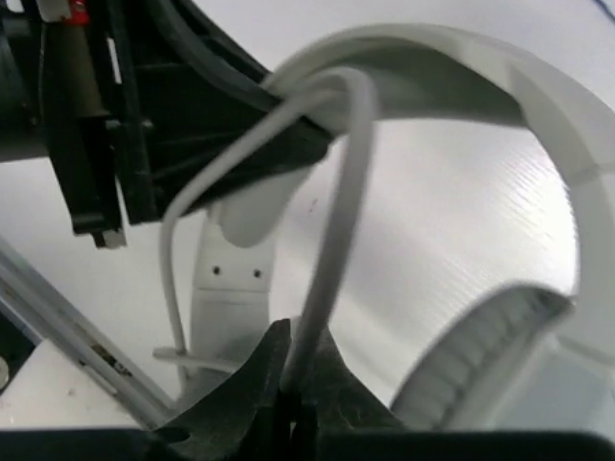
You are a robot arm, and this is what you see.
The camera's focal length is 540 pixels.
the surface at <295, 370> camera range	4 in
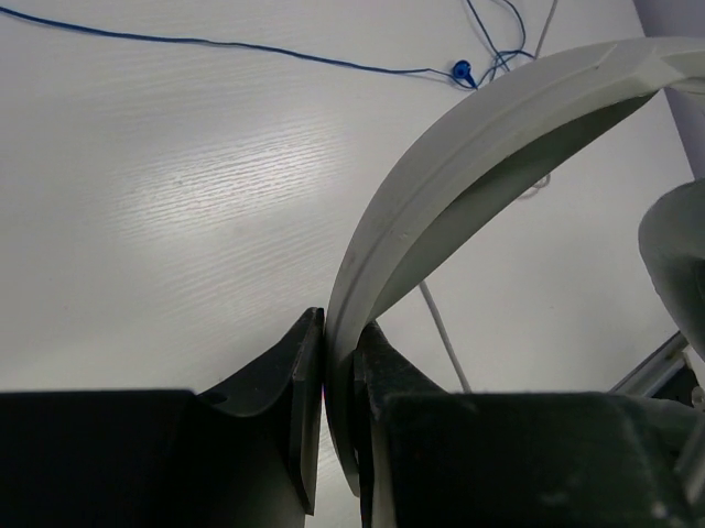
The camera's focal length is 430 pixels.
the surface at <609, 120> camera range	4 in
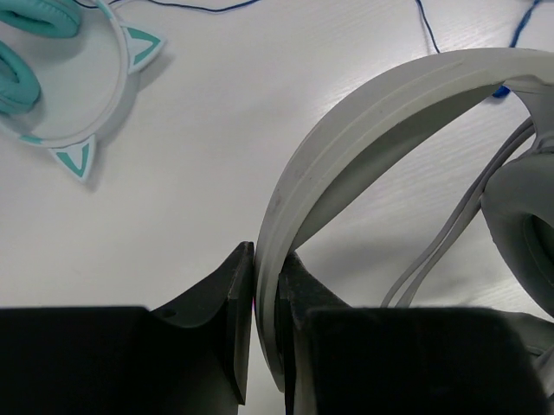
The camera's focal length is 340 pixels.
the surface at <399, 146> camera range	4 in
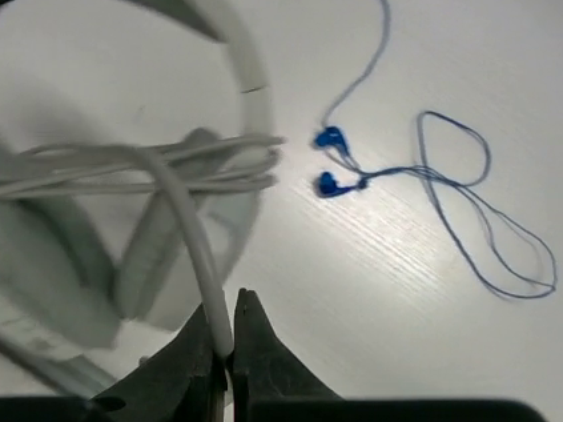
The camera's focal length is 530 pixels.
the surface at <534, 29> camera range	20 in
